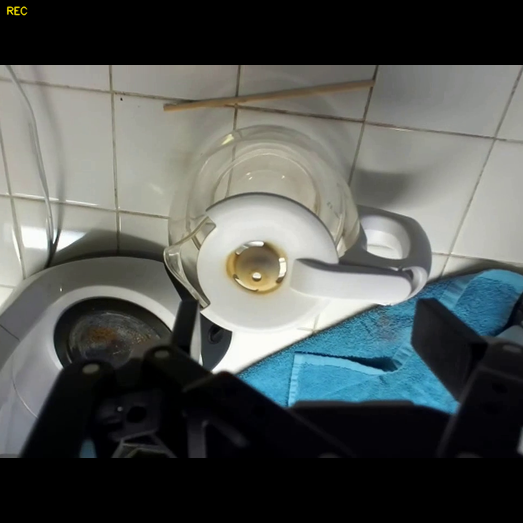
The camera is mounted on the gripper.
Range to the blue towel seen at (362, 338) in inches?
17.8 inches
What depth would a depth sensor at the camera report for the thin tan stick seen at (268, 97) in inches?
13.5 inches
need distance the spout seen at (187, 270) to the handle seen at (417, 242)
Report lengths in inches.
6.9 inches
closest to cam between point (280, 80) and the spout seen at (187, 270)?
the spout seen at (187, 270)
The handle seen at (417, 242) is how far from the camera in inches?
12.3 inches
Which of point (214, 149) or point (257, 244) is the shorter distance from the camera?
point (257, 244)
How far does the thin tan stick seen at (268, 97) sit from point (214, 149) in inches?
2.5 inches
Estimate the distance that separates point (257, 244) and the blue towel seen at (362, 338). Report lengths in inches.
9.7 inches
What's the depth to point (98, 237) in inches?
16.4 inches
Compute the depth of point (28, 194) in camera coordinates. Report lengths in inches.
15.7 inches
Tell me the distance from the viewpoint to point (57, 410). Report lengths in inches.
3.5 inches
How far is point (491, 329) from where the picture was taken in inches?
17.3 inches
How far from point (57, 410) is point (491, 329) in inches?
17.9 inches
